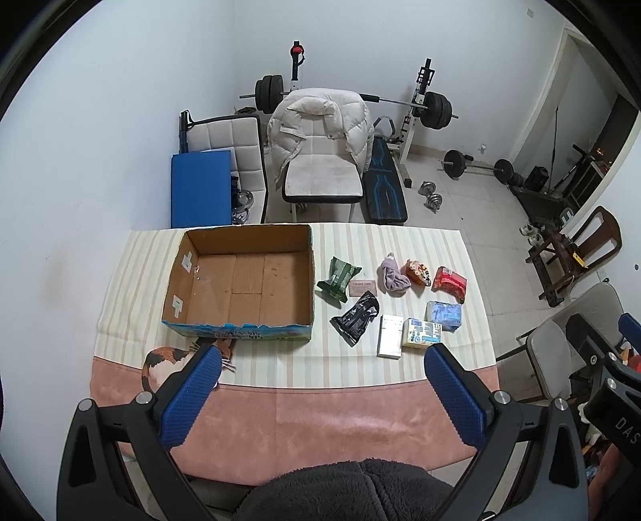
Q1. Guess how far the green pack seen at x=338, y=278 is from the lens.
(1) 12.7 cm (2) 58.7 cm (3) 27.3 cm (4) 126.1 cm
A1. 2

Q2. distance the black pouch seen at x=356, y=316 and the pink cover seen at x=320, y=425
(1) 26.7 cm (2) 12.7 cm (3) 6.0 cm
A2. 1

Q3. Does the white pack seen at x=389, y=336 appear closer to the camera than the spot at x=337, y=436 in this picture?
(1) No (2) Yes
A3. 1

Q4. How far into the scene is the pink cover seen at x=320, y=425, counting from the camera?
(1) 91.3 cm (2) 181.8 cm (3) 362.1 cm (4) 45.8 cm
A4. 4

Q5. Estimate how far from the lens the purple cloth seen at x=392, y=277 is.
(1) 88.4 cm (2) 61.2 cm (3) 42.3 cm (4) 29.3 cm
A5. 2

Q6. Work out how far the red pack seen at x=450, y=282 is from the camera's viewpoint.
(1) 62.2 cm (2) 30.3 cm (3) 14.7 cm
A6. 1

